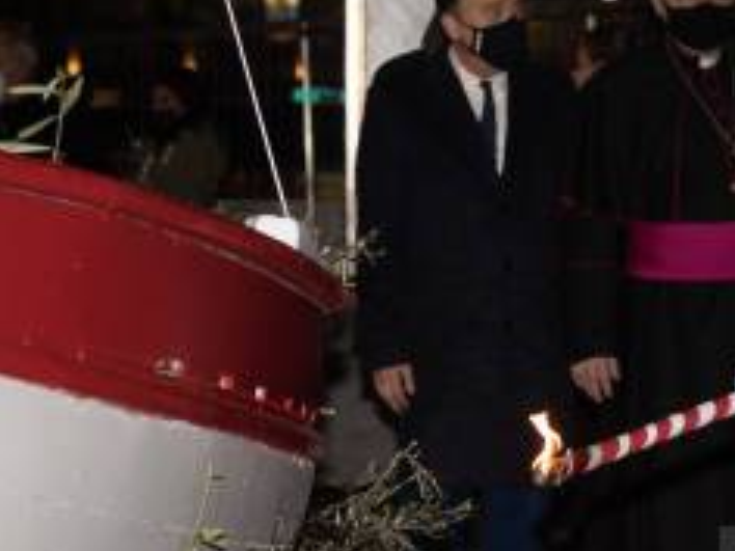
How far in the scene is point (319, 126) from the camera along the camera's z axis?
15.9m

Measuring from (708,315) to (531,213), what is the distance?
2.01ft

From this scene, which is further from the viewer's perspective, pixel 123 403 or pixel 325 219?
pixel 325 219

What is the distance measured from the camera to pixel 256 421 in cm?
708

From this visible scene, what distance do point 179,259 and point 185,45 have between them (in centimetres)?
980

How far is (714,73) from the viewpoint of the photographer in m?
10.7

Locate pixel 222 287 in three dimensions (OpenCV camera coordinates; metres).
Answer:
(-0.27, 0.02, 6.82)

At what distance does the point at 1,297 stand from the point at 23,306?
58mm

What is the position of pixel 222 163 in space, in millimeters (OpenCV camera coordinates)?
(-582, -451, 14644)

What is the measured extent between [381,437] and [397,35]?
1.61m

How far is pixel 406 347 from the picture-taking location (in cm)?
1069

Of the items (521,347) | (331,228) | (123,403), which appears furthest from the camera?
(331,228)

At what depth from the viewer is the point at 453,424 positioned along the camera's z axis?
1053 cm

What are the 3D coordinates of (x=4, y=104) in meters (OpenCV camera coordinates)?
(-1.40, -0.66, 14.06)

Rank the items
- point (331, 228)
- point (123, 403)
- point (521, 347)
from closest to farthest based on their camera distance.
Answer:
point (123, 403) → point (521, 347) → point (331, 228)

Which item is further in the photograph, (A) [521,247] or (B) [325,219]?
(B) [325,219]

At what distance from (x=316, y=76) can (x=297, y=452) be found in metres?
8.73

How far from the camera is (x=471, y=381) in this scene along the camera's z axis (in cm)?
1056

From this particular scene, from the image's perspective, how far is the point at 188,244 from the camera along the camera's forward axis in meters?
6.65

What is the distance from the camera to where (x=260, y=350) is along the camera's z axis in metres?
7.10

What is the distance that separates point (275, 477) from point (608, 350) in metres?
3.60

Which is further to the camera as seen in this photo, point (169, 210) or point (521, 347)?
point (521, 347)

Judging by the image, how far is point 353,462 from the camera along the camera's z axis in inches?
563
